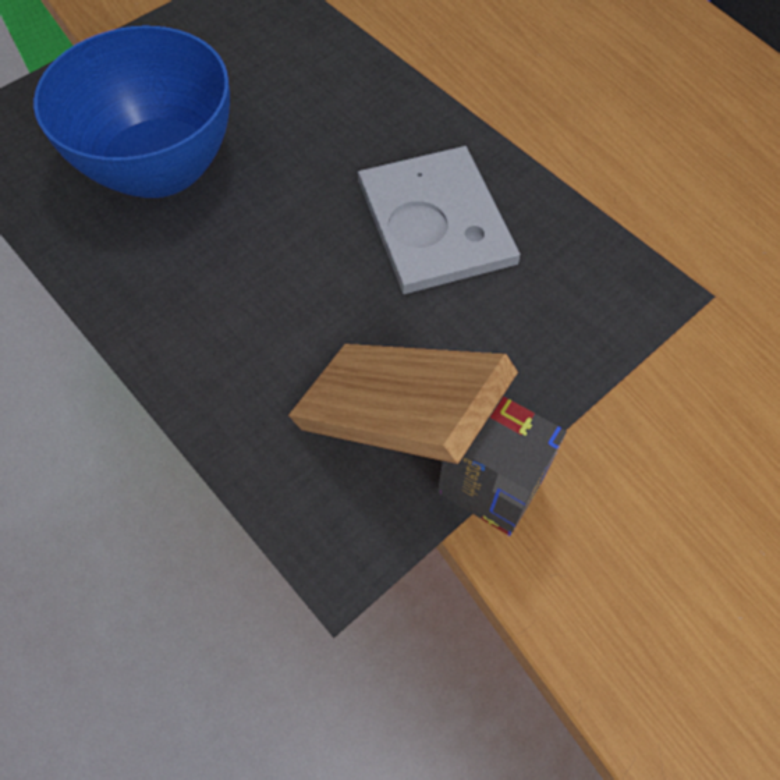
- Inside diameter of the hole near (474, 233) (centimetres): 1.6
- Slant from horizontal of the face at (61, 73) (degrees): 83
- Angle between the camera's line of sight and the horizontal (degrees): 62
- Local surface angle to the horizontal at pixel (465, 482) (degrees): 90
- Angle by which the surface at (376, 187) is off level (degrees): 0
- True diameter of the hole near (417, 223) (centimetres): 4.7
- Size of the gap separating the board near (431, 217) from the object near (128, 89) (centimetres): 10.9
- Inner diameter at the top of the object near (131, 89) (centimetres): 14.1
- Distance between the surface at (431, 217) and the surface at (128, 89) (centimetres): 28.1
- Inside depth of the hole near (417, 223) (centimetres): 0.5
